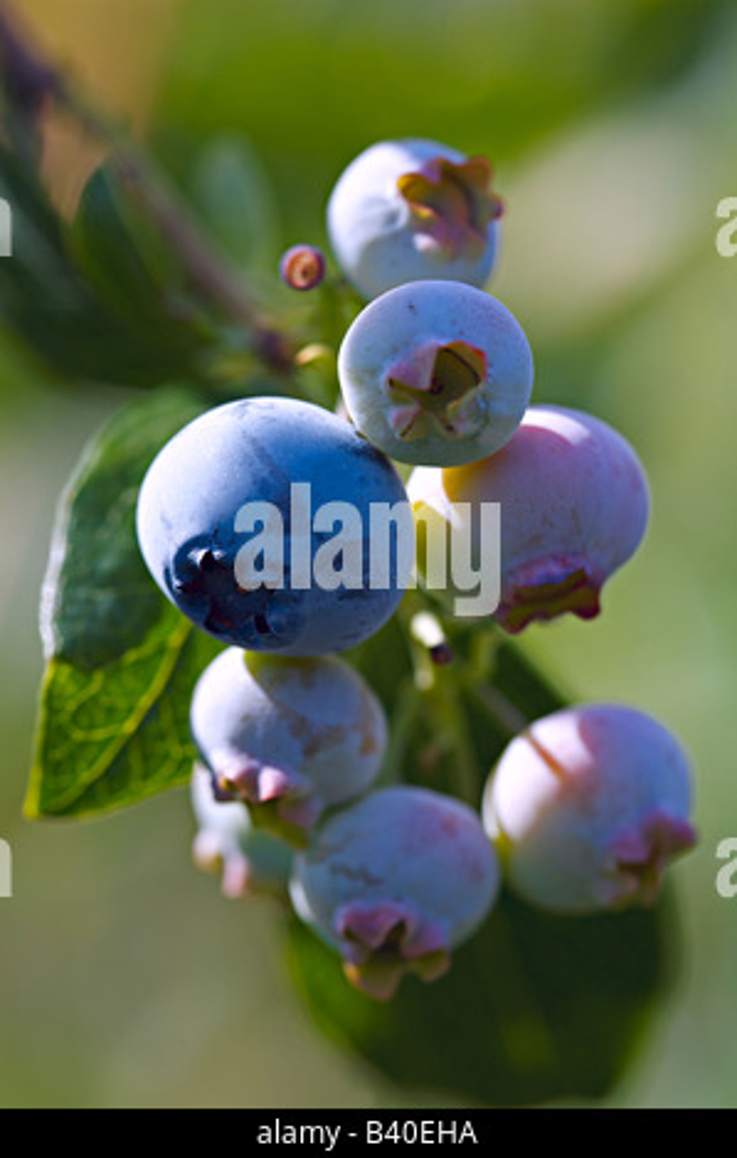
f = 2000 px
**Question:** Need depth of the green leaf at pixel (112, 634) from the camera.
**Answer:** Around 131mm.

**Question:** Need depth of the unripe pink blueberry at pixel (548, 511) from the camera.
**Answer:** Around 113mm.

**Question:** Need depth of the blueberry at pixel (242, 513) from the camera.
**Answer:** Around 107mm.

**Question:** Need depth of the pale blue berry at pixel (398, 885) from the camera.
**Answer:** Around 126mm.

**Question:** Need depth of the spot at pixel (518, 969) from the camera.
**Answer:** Around 167mm.

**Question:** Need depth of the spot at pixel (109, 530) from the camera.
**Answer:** Around 131mm.

